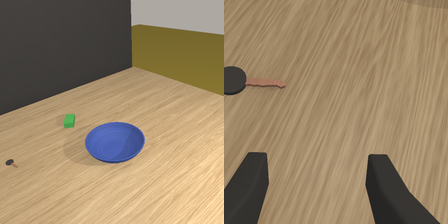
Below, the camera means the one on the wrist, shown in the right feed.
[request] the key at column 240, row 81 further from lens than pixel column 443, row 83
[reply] No
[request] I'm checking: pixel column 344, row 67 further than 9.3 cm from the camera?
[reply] Yes
